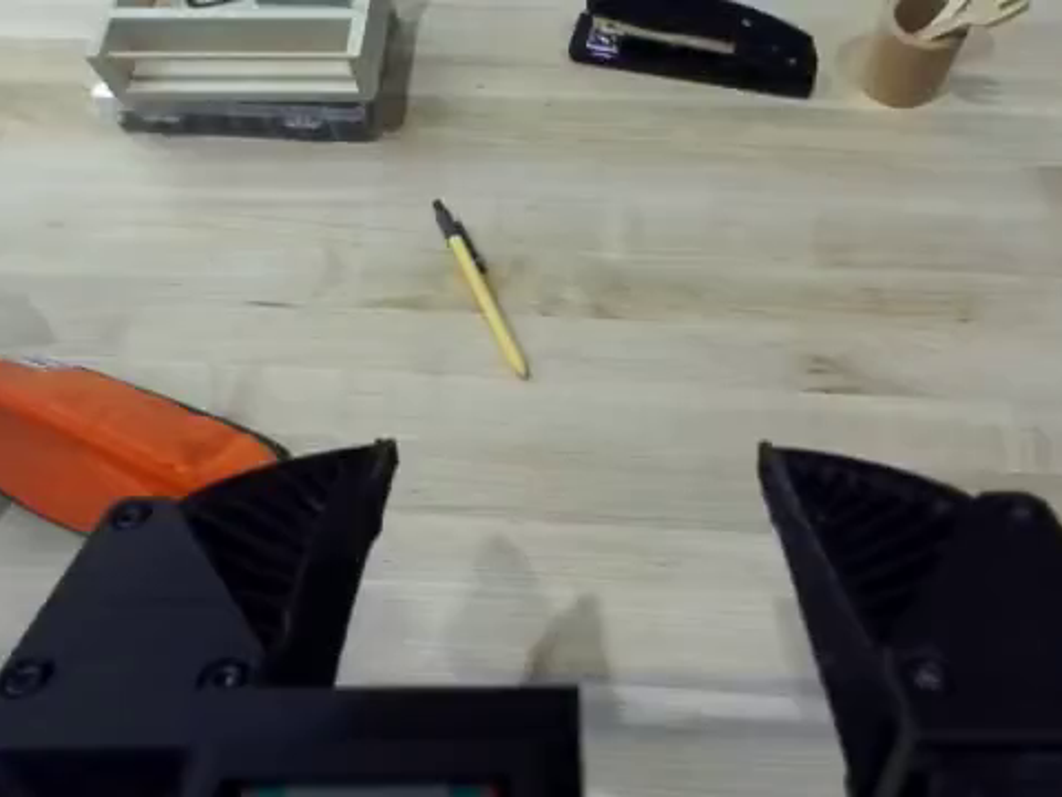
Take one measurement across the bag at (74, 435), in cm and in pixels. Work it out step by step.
Actual size ≈ 8.7 cm
Edge pixels: (44, 519), (97, 373)
Size in pixels = √((97 - 44)² + (519 - 373)²) = 155 px
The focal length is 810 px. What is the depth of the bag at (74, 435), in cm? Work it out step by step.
Depth = focal length · actual size / size in pixels = 810 · 8.7 / 155 = 45.5 cm
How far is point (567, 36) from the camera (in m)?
0.634
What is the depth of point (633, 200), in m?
0.570
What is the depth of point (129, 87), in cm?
56.4
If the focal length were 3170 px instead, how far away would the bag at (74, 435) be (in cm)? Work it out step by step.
Depth = focal length · actual size / size in pixels = 3170 · 8.7 / 155 = 177.9 cm
